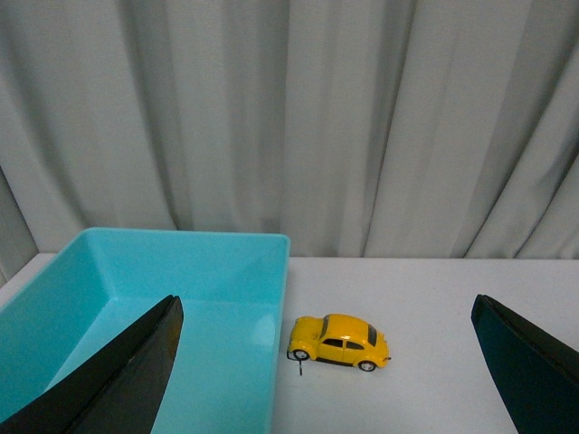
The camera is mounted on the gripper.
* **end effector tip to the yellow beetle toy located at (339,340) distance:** 28.9 cm.
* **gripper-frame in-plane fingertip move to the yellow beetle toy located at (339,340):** Right by 4.3 cm, down by 22.0 cm.
